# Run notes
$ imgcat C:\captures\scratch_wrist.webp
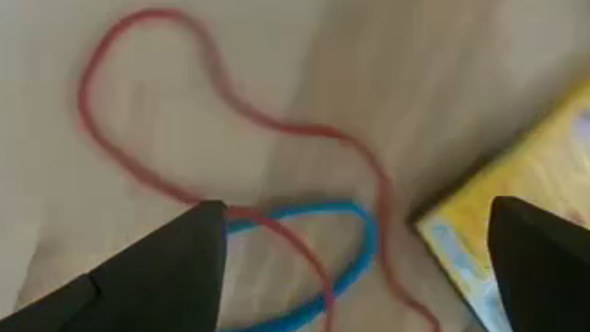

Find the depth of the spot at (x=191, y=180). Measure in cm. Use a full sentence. The distance between the camera and the spot at (x=191, y=180) comes out to 15.8 cm.
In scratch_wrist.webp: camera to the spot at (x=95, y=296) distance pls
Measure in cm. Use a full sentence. Along the camera's viewing axis, the spot at (x=95, y=296) is 6.9 cm out.
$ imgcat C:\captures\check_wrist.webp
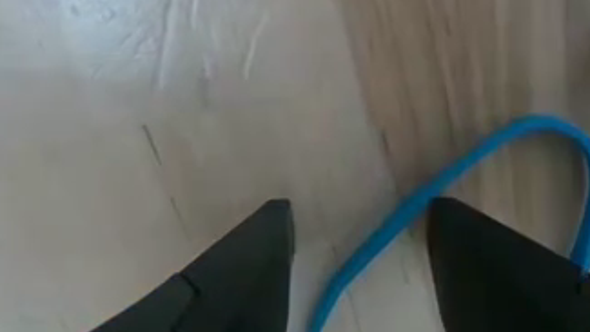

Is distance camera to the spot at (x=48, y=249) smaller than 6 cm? no
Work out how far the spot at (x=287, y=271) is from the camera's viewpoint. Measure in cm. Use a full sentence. In this image, the depth of the spot at (x=287, y=271) is roughly 9.5 cm.
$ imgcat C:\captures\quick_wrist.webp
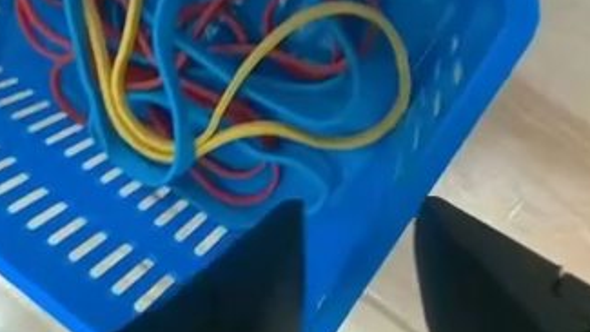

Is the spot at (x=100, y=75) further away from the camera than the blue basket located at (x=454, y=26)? yes
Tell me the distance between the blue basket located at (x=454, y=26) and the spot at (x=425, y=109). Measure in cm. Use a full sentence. A string stretched from the blue basket located at (x=454, y=26) to the spot at (x=425, y=109) would measure 2.1 cm.
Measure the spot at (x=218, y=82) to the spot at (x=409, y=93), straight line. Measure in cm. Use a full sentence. The spot at (x=409, y=93) lies at a distance from the spot at (x=218, y=82) of about 5.0 cm.
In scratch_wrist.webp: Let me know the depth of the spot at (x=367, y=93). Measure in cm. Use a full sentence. Relative to the camera, the spot at (x=367, y=93) sits at a depth of 16.2 cm.
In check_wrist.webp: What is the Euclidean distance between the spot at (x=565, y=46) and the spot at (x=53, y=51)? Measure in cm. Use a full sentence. The estimated distance from the spot at (x=53, y=51) to the spot at (x=565, y=46) is 8.2 cm.
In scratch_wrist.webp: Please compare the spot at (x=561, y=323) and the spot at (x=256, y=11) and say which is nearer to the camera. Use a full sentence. Between the spot at (x=561, y=323) and the spot at (x=256, y=11), the one closer to the camera is the spot at (x=561, y=323).
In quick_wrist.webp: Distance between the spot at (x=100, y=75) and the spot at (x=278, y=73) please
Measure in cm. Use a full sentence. The spot at (x=100, y=75) and the spot at (x=278, y=73) are 5.0 cm apart.
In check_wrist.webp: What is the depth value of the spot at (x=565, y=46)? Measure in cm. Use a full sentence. The z-distance from the camera to the spot at (x=565, y=46) is 9.3 cm.
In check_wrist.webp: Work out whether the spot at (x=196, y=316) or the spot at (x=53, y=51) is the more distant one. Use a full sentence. Depth comparison of the spot at (x=196, y=316) and the spot at (x=53, y=51): the farther is the spot at (x=53, y=51).
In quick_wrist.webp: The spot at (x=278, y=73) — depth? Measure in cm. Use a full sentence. The spot at (x=278, y=73) lies at roughly 15.1 cm from the camera.
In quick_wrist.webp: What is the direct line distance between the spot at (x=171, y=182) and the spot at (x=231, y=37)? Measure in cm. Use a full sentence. Measured in 3D, the distance from the spot at (x=171, y=182) to the spot at (x=231, y=37) is 4.9 cm.
